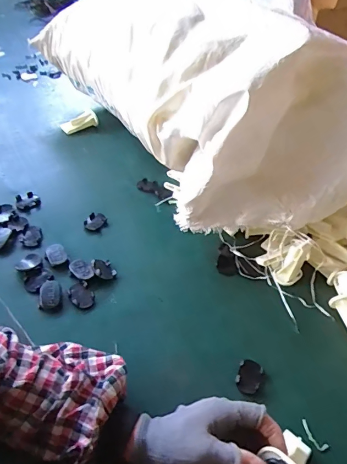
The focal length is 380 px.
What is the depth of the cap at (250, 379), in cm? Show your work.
Endpoints: (250, 359), (250, 396)
Actual size ≈ 4.4 cm
Size in pixels = 396 − 359 = 37 px
Depth = focal length × actual size / size in pixels = 380 × 4.4 / 37 = 45.2 cm
